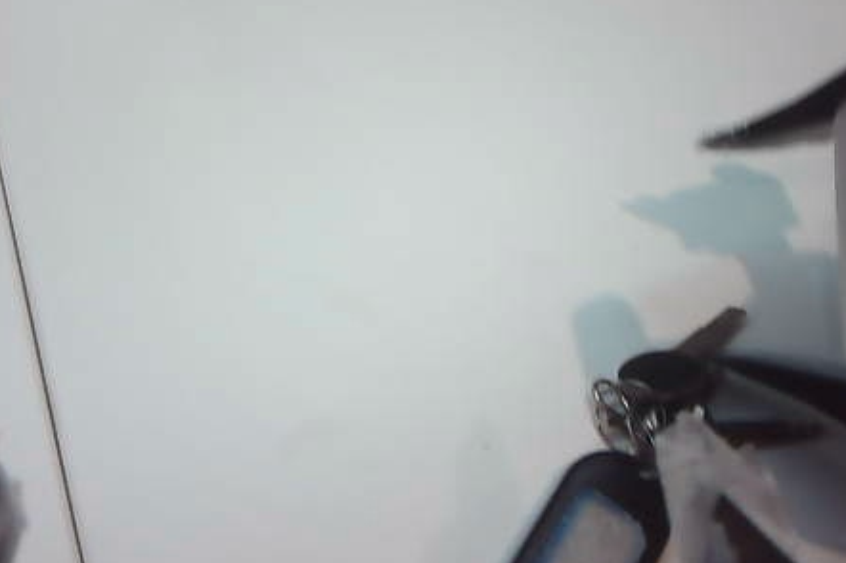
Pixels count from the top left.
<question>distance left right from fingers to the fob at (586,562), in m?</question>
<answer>right by 0.054</answer>
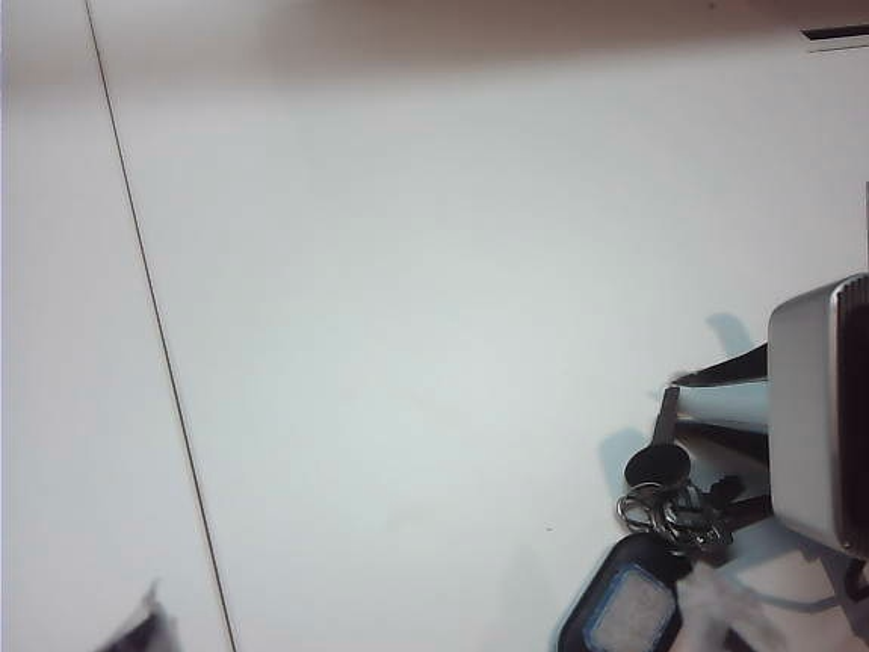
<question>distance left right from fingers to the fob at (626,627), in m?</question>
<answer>right by 0.054</answer>
